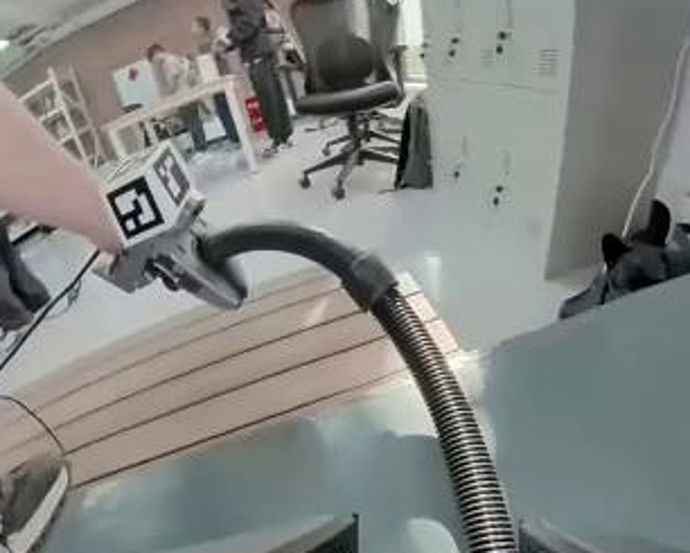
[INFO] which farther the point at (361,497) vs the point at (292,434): The point at (292,434).
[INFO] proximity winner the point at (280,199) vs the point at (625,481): The point at (625,481).
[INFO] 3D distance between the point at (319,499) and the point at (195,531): 135 millimeters.
